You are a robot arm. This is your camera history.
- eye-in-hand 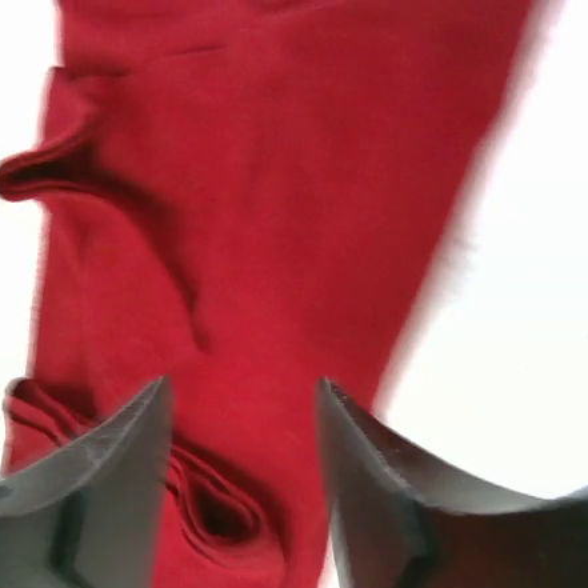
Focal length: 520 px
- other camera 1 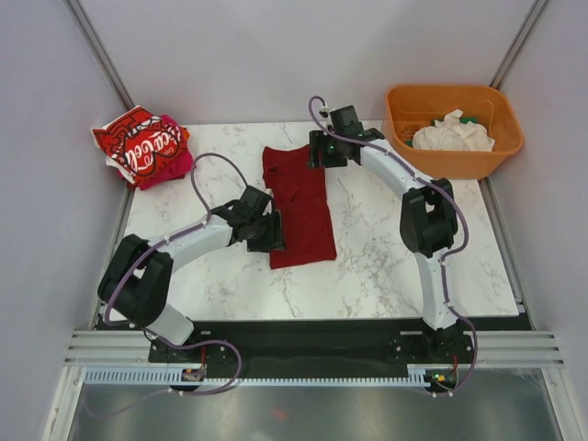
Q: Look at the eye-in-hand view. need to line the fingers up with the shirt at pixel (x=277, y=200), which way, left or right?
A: right
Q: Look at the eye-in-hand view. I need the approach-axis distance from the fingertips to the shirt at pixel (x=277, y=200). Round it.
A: about 10 centimeters
